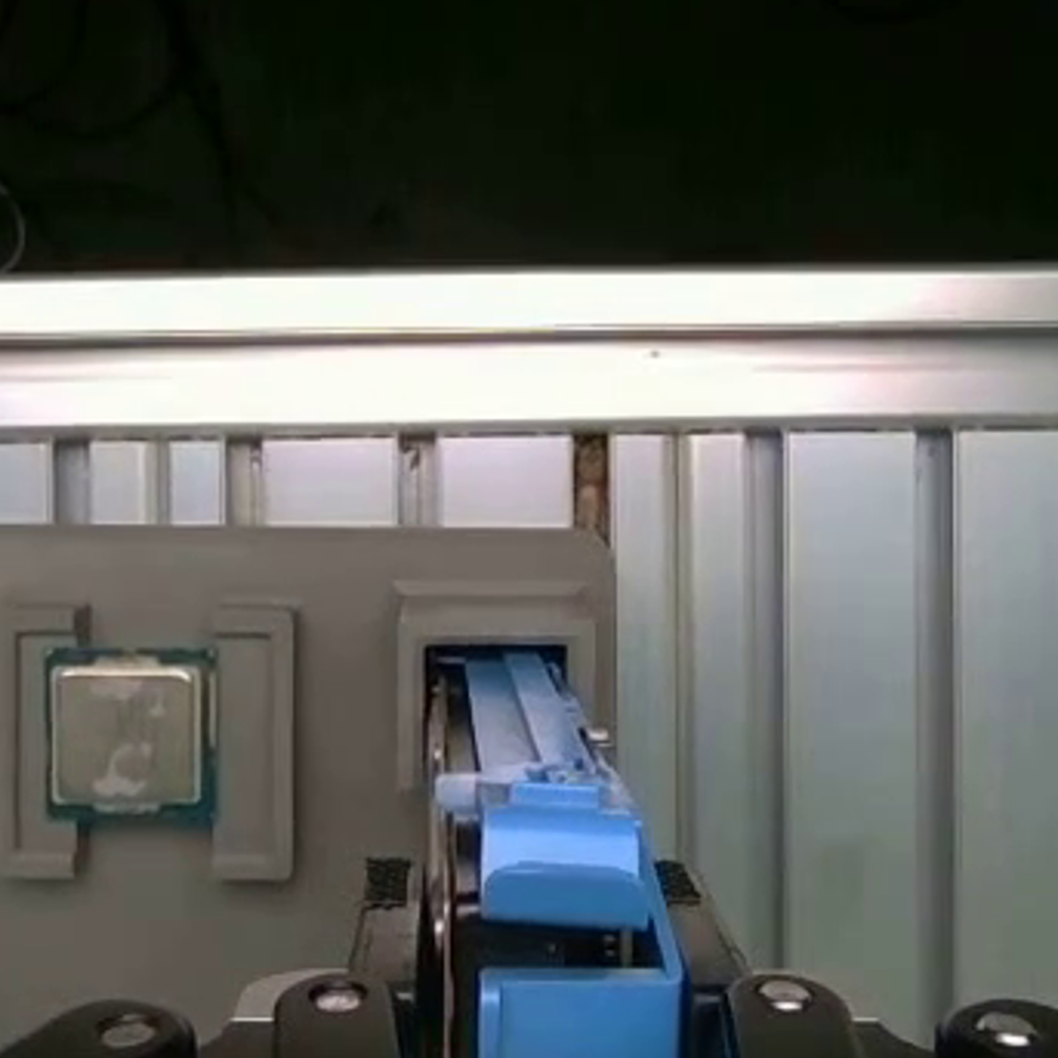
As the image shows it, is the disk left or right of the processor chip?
Right

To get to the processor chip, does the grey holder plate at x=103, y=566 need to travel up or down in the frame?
Down

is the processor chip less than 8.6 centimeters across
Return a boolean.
True

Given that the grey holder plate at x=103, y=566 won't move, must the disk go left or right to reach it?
Left

